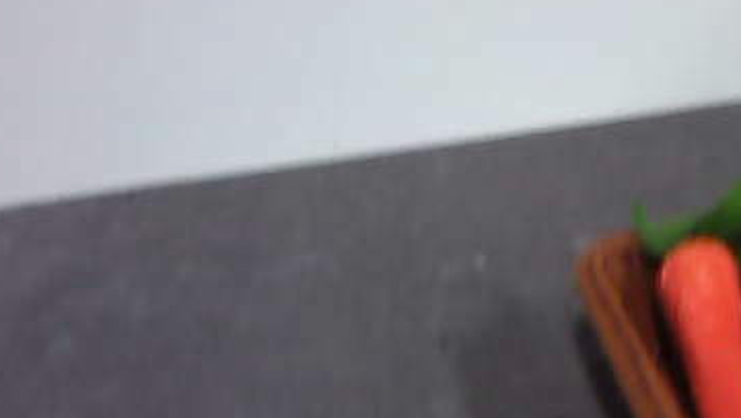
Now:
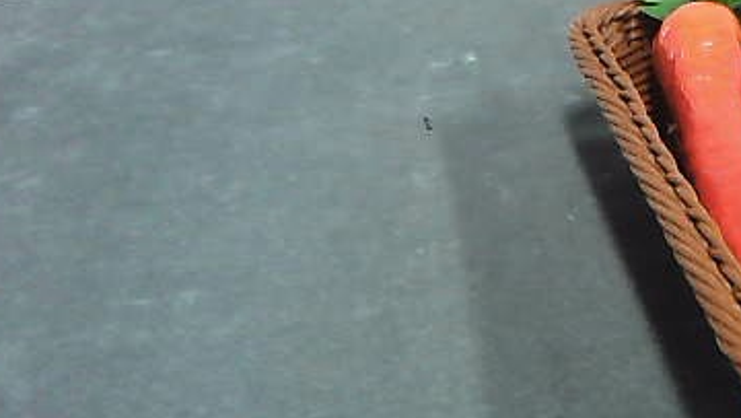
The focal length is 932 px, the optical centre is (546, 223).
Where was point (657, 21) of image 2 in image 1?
[657, 259]
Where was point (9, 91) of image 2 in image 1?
[44, 317]
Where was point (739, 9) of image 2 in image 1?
[735, 240]
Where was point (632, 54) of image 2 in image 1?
[636, 289]
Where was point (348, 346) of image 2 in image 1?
out of view
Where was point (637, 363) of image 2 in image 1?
out of view
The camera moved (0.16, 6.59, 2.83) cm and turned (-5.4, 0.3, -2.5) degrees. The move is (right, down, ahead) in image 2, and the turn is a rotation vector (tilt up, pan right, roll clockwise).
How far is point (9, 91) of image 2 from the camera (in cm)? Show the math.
In image 1: (44, 317)
Lens distortion: small
With the camera's turn undone = (44, 317) rotated by (5.4, -0.3, 2.5) degrees = (38, 207)
Disparity in y = 207 − 91 = 116 px
Pixels from centre = 207 − 223 = -16 px
Depth = (focal length × move down − pixels from centre × move ahead) ÷ disparity = (932 × 6.59 − (-16) × 2.83) ÷ 116 = (6141.88 − (-45.28)) ÷ 116 = 6187.16 ÷ 116 = 53.3 cm
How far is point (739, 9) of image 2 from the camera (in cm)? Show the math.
In image 1: (735, 240)
Lens distortion: small
With the camera's turn undone = (735, 240) rotated by (5.4, -0.3, 2.5) degrees = (731, 160)
Disparity in y = 160 − 9 = 151 px
Pixels from centre = 160 − 223 = -63 px
Depth = (focal length × move down − pixels from centre × move ahead) ÷ disparity = (932 × 6.59 − (-63) × 2.83) ÷ 151 = (6141.88 − (-178.29)) ÷ 151 = 6320.17 ÷ 151 = 41.9 cm
